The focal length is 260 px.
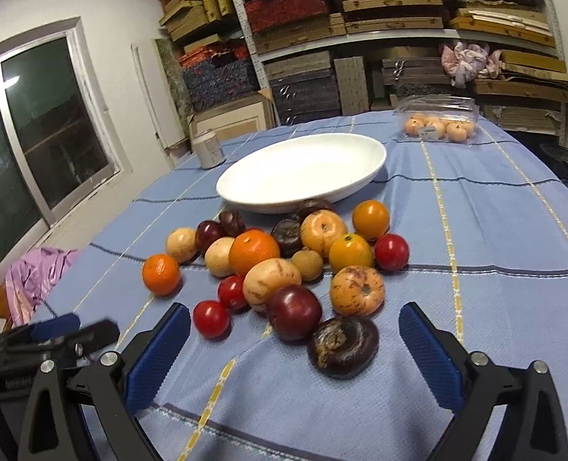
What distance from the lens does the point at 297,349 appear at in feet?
0.56

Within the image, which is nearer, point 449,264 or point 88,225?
point 449,264

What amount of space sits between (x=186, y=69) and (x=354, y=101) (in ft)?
3.96

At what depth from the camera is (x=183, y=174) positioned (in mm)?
617

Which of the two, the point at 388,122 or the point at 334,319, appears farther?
the point at 388,122

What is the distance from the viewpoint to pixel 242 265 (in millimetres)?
218

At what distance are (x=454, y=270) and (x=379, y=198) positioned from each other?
0.14 metres

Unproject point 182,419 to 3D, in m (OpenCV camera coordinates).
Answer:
(-0.077, 0.138, 0.138)

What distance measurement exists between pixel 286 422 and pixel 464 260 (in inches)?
7.67

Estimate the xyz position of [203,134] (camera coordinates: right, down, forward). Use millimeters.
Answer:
(-195, -231, 559)

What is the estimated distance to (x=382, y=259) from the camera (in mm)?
194

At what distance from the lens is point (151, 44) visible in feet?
3.95

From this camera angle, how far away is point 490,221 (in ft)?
0.68

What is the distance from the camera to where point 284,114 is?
1.44 m

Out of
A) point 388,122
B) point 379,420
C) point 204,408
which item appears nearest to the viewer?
point 379,420

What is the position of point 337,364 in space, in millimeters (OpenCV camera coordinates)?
(32, 81, 136)

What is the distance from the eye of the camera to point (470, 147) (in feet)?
1.16

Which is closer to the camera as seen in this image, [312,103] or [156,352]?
[156,352]

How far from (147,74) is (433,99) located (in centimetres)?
165.4

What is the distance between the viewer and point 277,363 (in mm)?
165

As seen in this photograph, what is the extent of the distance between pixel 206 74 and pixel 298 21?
0.75 metres

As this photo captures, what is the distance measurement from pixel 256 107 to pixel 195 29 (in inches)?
31.07

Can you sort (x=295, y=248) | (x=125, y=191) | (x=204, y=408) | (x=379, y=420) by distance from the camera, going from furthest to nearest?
(x=125, y=191) → (x=295, y=248) → (x=204, y=408) → (x=379, y=420)
